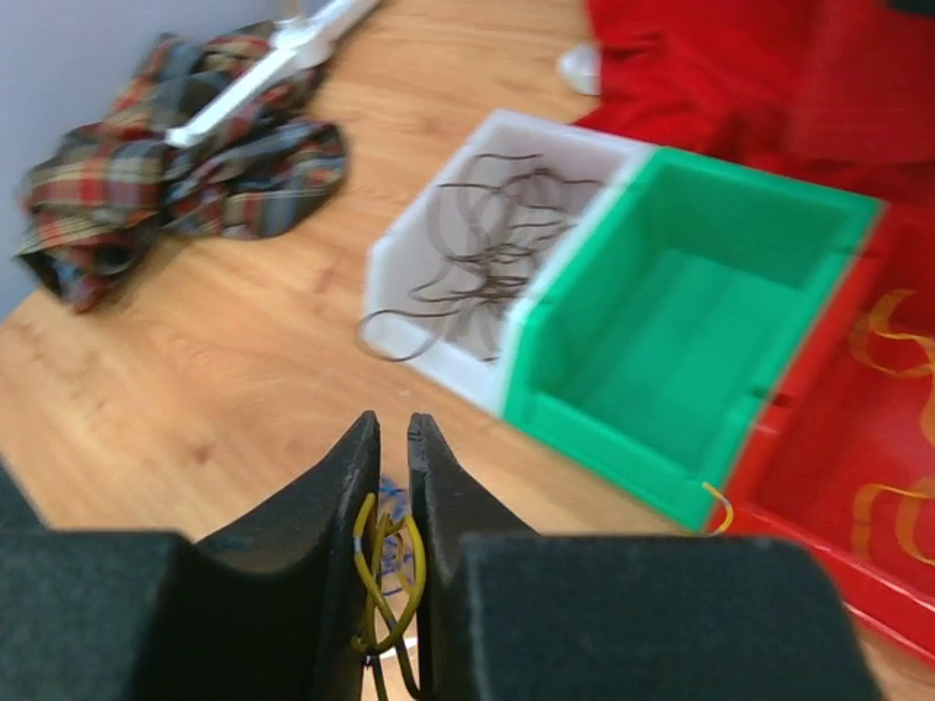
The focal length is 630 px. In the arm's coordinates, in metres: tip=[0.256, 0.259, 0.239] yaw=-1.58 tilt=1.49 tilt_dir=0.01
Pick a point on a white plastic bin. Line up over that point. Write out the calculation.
White plastic bin: pixel (589, 154)
Where the gripper would land: (550, 627)
Error right in the picture ≈ 0.069 m
Error up in the picture ≈ 0.262 m
Picture right, in the arm's axes = (cos(yaw), sin(yaw)) = (cos(-1.58), sin(-1.58)) = (-0.009, -1.000)
Picture up, in the arm's axes = (-sin(yaw), cos(yaw)) = (1.000, -0.009)
Move = error right · picture right + error up · picture up = 0.069 · (-0.009, -1.000) + 0.262 · (1.000, -0.009) = (0.261, -0.071) m
New position = tip + move = (0.256, 0.259) + (0.261, -0.071) = (0.517, 0.188) m
Length of the move = √(0.261² + (-0.071)²) = 0.270 m
Lined up already (within 0.02 m)? 0.270 ≥ 0.02, so no
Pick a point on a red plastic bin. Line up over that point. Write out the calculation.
Red plastic bin: pixel (839, 438)
Where the gripper would land: (550, 627)
Error right in the picture ≈ 0.161 m
Error up in the picture ≈ 0.078 m
Picture right, in the arm's axes = (cos(yaw), sin(yaw)) = (cos(-1.58), sin(-1.58)) = (-0.009, -1.000)
Picture up, in the arm's axes = (-sin(yaw), cos(yaw)) = (1.000, -0.009)
Move = error right · picture right + error up · picture up = 0.161 · (-0.009, -1.000) + 0.078 · (1.000, -0.009) = (0.077, -0.162) m
New position = tip + move = (0.256, 0.259) + (0.077, -0.162) = (0.333, 0.097) m
Length of the move = √(0.077² + (-0.162)²) = 0.179 m
Lined up already (within 0.02 m)? 0.179 ≥ 0.02, so no
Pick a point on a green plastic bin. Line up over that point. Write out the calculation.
Green plastic bin: pixel (671, 320)
Where the gripper would land: (550, 627)
Error right in the picture ≈ 0.097 m
Error up in the picture ≈ 0.171 m
Picture right, in the arm's axes = (cos(yaw), sin(yaw)) = (cos(-1.58), sin(-1.58)) = (-0.009, -1.000)
Picture up, in the arm's axes = (-sin(yaw), cos(yaw)) = (1.000, -0.009)
Move = error right · picture right + error up · picture up = 0.097 · (-0.009, -1.000) + 0.171 · (1.000, -0.009) = (0.170, -0.099) m
New position = tip + move = (0.256, 0.259) + (0.170, -0.099) = (0.426, 0.160) m
Length of the move = √(0.170² + (-0.099)²) = 0.197 m
Lined up already (within 0.02 m)? 0.197 ≥ 0.02, so no
